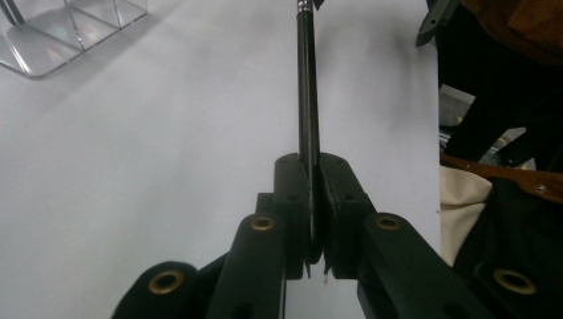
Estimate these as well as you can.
The camera is separated from pixel (364,271) by 8 cm.
From where the picture was taken, pixel (546,134) is about 120 cm away.
The camera sees pixel (114,241) at a depth of 16 cm.
The camera is separated from pixel (69,298) by 14 cm.
The distance from the camera to pixel (360,154) comes out to 24 cm.
The estimated depth of pixel (264,192) from the camera is 20 cm.
